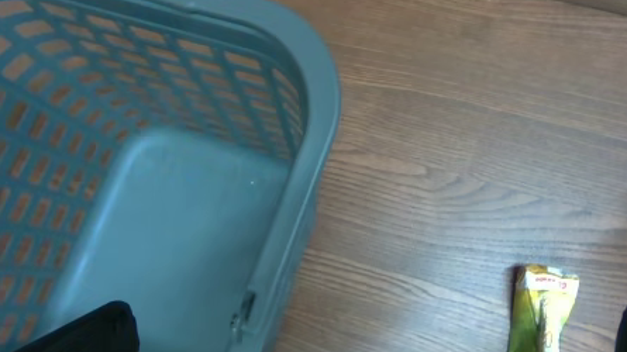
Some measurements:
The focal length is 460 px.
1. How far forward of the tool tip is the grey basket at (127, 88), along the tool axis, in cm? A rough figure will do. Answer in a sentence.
Along the gripper's pointing direction, the grey basket at (127, 88) lies ahead of the fingertips by 34 centimetres.
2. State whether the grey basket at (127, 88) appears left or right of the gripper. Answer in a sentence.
From the hand's current position, the grey basket at (127, 88) is to the left.
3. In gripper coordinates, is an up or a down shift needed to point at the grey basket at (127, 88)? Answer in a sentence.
In the end effector's frame, pointing straight at the grey basket at (127, 88) requires the gripper to move down.
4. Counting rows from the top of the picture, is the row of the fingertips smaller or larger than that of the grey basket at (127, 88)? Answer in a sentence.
The row number is larger for the fingertips.
